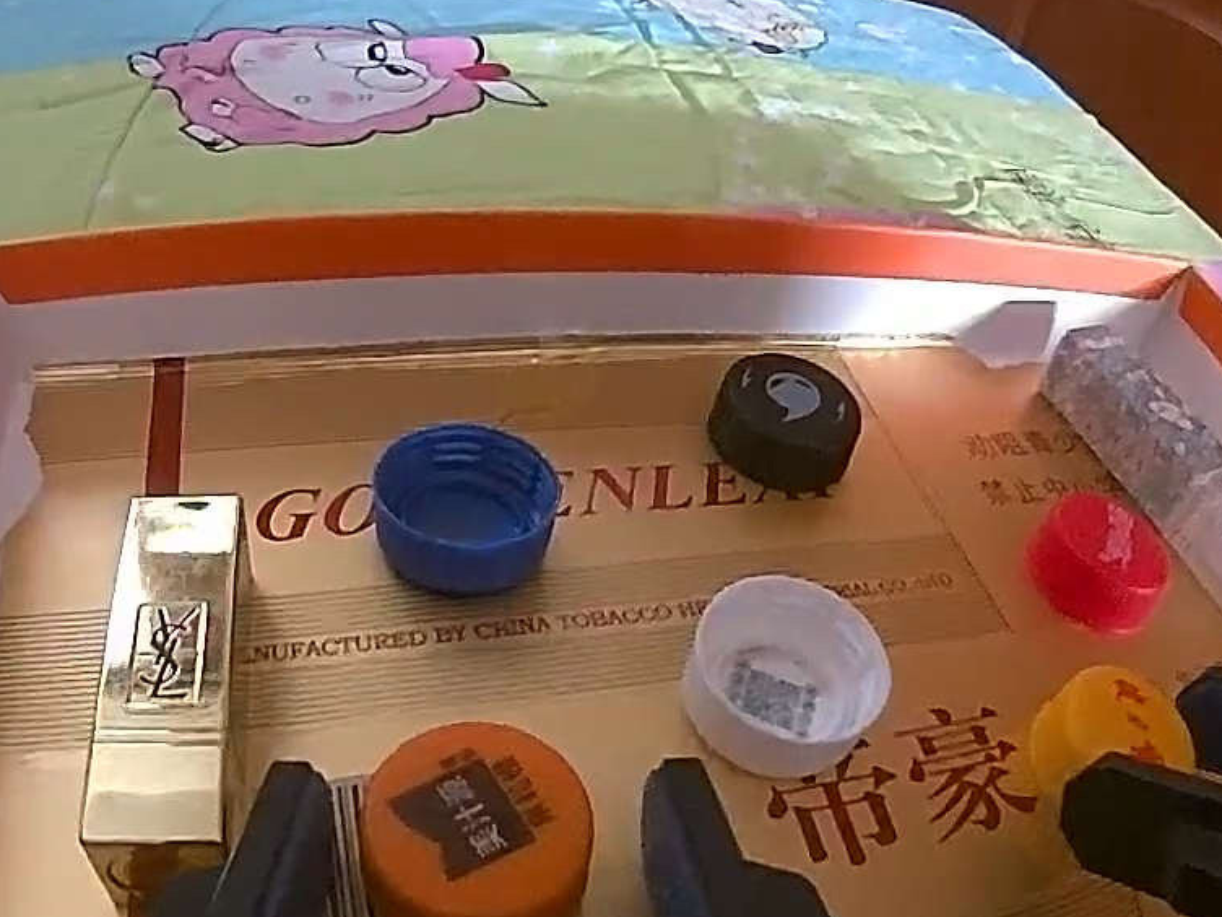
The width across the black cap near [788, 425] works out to 2.8 cm.
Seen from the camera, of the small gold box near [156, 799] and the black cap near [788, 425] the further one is the black cap.
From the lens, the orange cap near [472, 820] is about 11.9 cm away.
